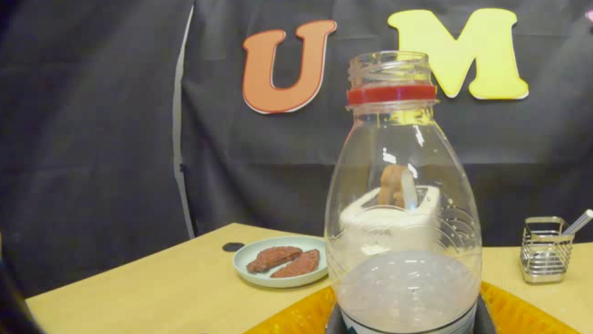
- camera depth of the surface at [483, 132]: 0.55 m.
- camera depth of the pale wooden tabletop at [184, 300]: 0.44 m.
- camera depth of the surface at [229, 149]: 0.96 m.
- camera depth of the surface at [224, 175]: 1.00 m.
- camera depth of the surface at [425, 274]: 0.08 m.
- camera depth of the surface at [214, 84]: 1.00 m.
